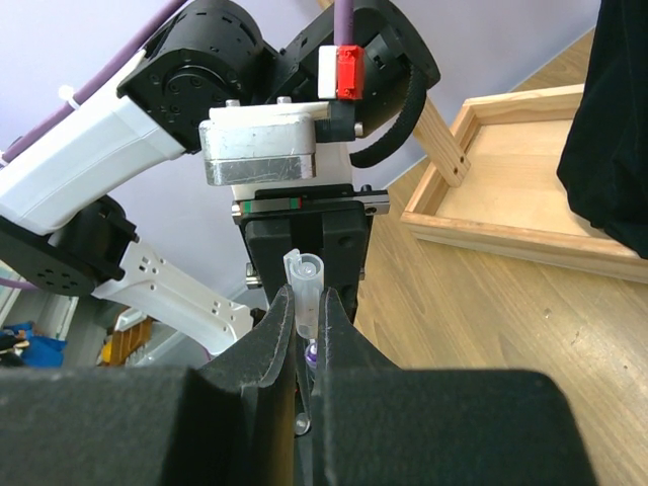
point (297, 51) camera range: 22.9 centimeters
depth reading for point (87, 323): 261.4 centimeters
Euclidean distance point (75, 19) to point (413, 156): 55.2 centimeters
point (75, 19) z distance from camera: 49.4 centimeters
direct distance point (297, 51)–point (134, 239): 28.5 centimeters
